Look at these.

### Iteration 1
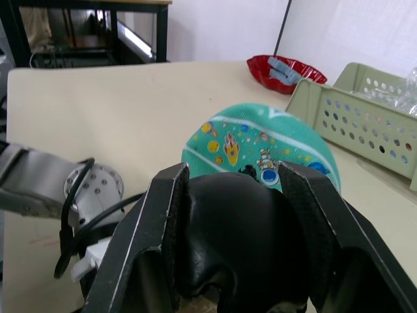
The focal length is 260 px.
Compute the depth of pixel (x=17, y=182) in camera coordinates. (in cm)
24.0
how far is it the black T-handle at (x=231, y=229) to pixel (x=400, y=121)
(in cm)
47.9
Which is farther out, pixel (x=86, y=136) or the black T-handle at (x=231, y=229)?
pixel (x=86, y=136)

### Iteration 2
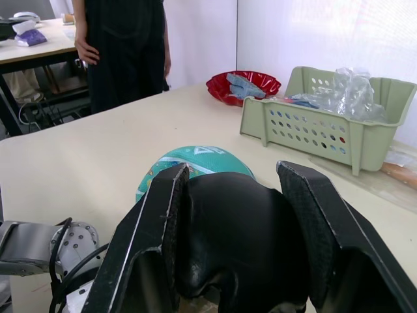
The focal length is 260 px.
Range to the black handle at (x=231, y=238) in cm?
6.7
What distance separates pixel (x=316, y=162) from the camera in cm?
54.2
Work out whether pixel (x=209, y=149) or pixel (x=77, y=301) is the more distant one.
pixel (x=209, y=149)
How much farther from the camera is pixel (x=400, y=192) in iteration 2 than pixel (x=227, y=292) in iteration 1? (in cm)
39.3
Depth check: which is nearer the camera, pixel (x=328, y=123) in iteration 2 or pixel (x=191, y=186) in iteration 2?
pixel (x=191, y=186) in iteration 2
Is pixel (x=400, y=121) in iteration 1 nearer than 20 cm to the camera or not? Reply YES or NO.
NO.
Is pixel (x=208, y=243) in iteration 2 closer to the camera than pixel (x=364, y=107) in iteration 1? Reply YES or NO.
YES.
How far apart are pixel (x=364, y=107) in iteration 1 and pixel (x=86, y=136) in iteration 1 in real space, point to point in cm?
50.0
